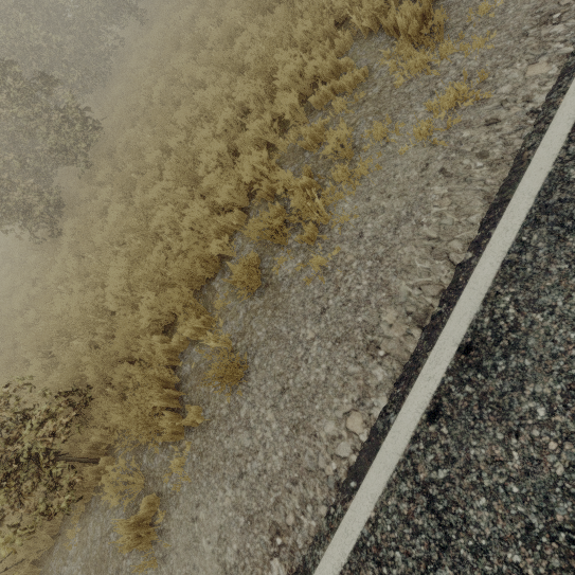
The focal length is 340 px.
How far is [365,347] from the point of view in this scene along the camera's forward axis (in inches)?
137

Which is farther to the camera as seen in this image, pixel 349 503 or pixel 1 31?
pixel 1 31

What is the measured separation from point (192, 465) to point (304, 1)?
28.1ft

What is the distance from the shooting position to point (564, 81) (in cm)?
321

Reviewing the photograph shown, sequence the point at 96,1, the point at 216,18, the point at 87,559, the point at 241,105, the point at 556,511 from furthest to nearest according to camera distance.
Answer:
the point at 96,1, the point at 216,18, the point at 241,105, the point at 87,559, the point at 556,511

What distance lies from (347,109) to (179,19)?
1186 cm

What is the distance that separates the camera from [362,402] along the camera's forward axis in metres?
3.27

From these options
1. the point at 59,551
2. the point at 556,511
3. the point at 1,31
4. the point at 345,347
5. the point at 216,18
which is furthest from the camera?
the point at 1,31

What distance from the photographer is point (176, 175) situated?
670 centimetres

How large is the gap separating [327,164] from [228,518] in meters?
4.50

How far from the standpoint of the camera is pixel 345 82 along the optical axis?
4.98 meters

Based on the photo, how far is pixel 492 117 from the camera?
3591 millimetres

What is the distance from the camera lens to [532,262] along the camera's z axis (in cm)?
278

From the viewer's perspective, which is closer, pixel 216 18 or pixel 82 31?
pixel 216 18

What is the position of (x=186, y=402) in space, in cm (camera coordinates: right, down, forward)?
(-139, 157, 466)

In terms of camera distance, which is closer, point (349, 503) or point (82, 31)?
point (349, 503)

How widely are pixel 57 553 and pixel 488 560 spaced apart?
235 inches

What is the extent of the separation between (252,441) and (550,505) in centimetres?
259

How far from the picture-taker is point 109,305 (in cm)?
634

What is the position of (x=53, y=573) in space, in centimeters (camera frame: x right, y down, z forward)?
(-344, 418, 497)

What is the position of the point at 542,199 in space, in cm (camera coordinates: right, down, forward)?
(210, -73, 290)

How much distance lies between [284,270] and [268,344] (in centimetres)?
100

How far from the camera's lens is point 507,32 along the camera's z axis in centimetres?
388
